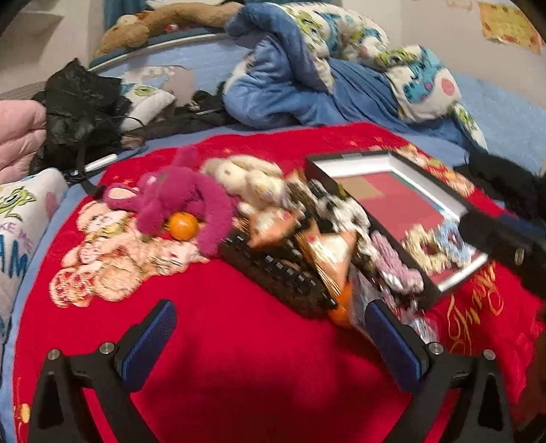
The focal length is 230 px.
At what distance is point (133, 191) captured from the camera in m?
0.333

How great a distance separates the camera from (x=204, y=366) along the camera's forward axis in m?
0.140

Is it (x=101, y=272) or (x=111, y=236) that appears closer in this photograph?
(x=101, y=272)

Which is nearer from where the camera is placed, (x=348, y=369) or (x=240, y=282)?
(x=348, y=369)

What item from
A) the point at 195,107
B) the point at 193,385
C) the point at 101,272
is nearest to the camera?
the point at 193,385

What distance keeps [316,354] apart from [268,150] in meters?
0.469

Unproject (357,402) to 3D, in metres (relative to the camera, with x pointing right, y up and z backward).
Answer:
(0.063, -0.131, -0.115)

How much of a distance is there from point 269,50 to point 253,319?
82.6 centimetres

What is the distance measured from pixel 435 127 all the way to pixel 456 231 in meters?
0.865

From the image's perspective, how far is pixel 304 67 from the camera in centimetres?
65.3

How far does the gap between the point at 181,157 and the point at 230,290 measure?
220 millimetres

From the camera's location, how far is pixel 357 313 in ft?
0.477

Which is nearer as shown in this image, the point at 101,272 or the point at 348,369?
the point at 348,369

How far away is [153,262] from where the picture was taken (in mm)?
226

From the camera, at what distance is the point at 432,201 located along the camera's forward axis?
31.5cm

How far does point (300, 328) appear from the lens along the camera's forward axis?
17.1cm

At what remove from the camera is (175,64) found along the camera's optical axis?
88.6 cm

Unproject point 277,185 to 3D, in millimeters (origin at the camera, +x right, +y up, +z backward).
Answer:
(6, 44, -272)

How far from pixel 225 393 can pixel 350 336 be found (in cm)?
11.0

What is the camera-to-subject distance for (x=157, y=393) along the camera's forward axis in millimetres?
115

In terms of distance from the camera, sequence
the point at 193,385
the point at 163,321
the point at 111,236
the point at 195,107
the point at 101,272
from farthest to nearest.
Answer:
the point at 195,107, the point at 111,236, the point at 101,272, the point at 193,385, the point at 163,321

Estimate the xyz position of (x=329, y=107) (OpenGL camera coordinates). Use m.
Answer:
(0.210, 0.430, -0.742)

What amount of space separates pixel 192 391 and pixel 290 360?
8.0 centimetres
